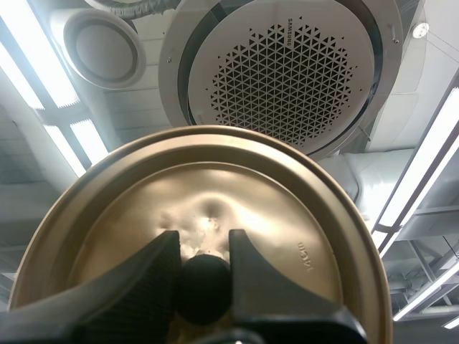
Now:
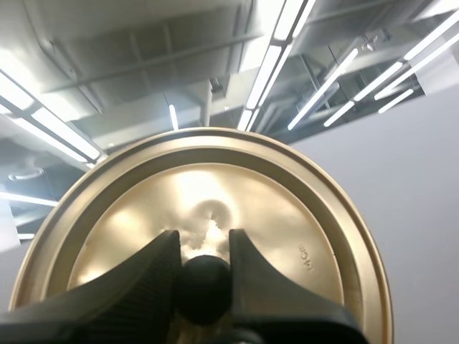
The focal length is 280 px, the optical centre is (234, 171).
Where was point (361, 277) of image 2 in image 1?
moved
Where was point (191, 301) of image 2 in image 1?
moved
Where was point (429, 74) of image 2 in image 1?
out of view
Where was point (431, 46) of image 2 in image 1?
out of view
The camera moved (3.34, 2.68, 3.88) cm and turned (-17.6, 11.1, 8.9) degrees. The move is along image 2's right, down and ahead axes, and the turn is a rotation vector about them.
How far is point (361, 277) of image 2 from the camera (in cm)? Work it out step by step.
Same point in image 1: it moved, so can't triangulate
Depth by eye ≈ 12.8 cm
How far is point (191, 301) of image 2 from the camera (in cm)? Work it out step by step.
Same point in image 1: it moved, so can't triangulate
Depth by eye ≈ 11.3 cm
